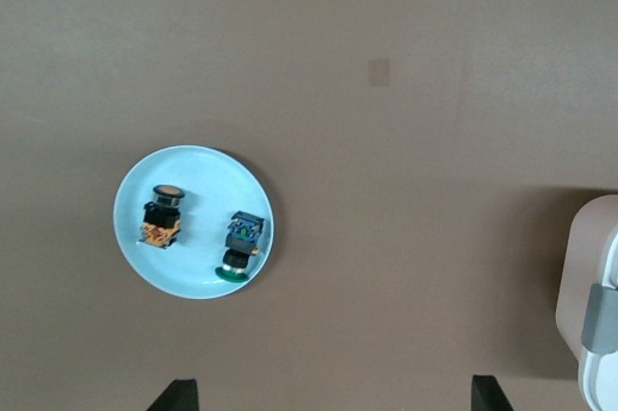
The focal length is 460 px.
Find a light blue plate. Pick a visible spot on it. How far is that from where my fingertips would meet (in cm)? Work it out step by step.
Where the fingertips would meet: pixel (338, 388), depth ≈ 16.4 cm
Light blue plate: pixel (218, 187), depth ≈ 54.2 cm
Ahead = object depth - fingertip depth = 54.2 - 16.4 = 37.8 cm
Right of the fingertips ≈ -16.4 cm
Down from the fingertips ≈ -9.3 cm
Straight-line distance = √(ahead² + right² + down²) = √(37.8² + (-16.4)² + (-9.3)²) = 42.2 cm
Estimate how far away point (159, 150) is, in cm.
51.5
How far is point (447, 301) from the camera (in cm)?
57.7
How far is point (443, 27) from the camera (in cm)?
50.4
